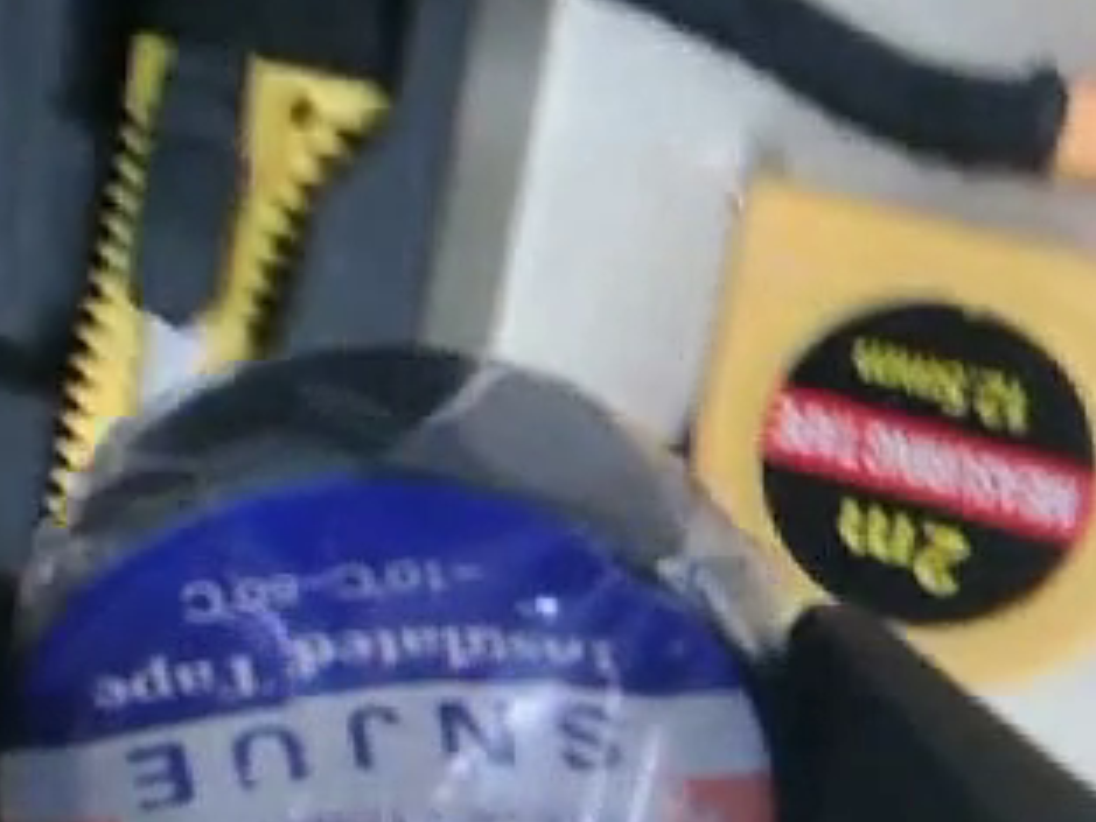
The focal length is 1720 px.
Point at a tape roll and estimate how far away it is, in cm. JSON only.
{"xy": [390, 788], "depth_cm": 10.4}
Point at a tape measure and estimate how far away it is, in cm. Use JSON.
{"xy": [950, 411], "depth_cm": 21.5}
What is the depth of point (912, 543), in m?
0.217
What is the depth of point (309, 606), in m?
0.103
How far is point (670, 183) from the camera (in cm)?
23.8
